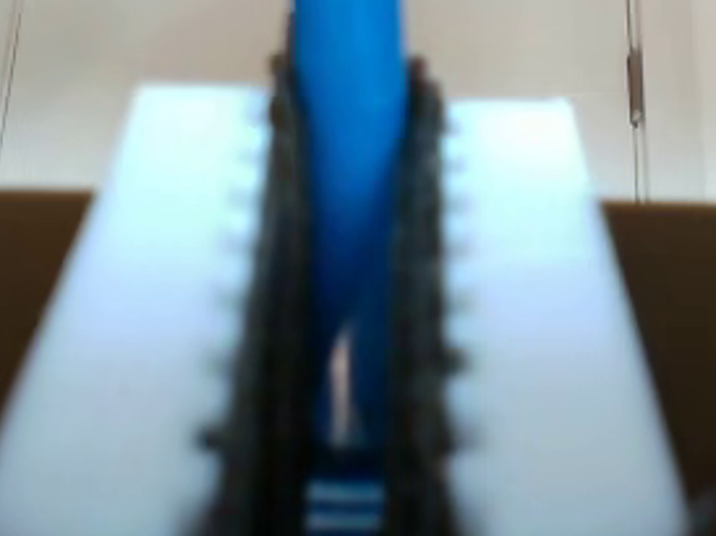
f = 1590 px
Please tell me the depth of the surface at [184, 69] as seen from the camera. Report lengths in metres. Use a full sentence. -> The depth of the surface at [184, 69] is 2.0 m.
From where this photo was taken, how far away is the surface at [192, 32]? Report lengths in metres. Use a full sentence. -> The camera sees the surface at [192, 32] at a depth of 2.0 m.
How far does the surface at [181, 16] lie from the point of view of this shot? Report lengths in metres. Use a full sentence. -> The surface at [181, 16] is at a depth of 2.0 m.
